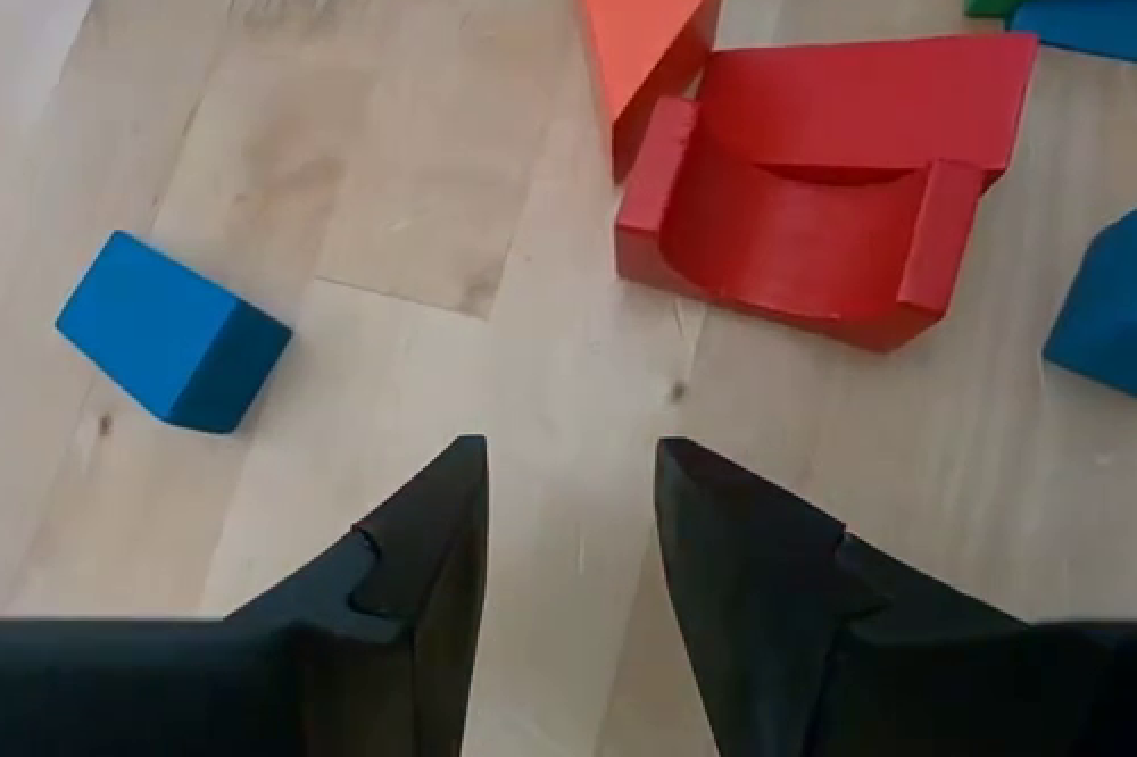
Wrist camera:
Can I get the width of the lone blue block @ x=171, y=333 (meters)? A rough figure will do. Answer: roughly 0.03 meters
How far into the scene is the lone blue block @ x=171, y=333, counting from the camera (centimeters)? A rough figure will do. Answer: roughly 16 centimeters
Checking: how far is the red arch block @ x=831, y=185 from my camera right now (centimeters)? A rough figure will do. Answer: roughly 15 centimeters
